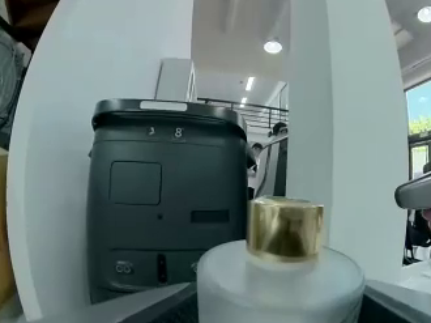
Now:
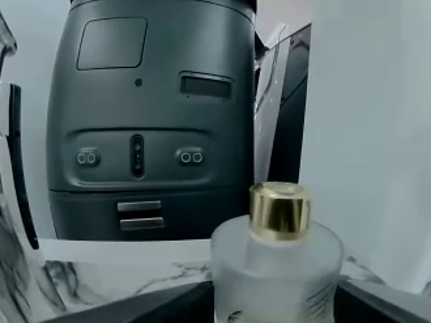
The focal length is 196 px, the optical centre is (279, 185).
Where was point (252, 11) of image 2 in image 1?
[243, 139]
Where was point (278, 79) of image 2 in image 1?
[270, 180]
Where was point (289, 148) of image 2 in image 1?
hidden
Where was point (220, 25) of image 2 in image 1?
[217, 164]
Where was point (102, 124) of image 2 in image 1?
[133, 246]
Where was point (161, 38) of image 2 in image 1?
[173, 180]
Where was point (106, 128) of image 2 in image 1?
[137, 249]
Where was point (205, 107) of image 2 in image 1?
[211, 232]
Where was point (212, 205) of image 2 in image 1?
hidden
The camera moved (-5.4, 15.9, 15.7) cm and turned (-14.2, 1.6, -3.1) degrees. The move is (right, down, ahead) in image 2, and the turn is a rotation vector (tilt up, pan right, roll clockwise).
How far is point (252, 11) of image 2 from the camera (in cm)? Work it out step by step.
Same point in image 1: (243, 139)
Lens distortion: too large to triangulate
Estimated depth ≈ 41.7 cm
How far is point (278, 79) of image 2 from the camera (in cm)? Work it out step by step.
Same point in image 1: (270, 180)
Lens distortion: too large to triangulate
Estimated depth ≈ 68.7 cm
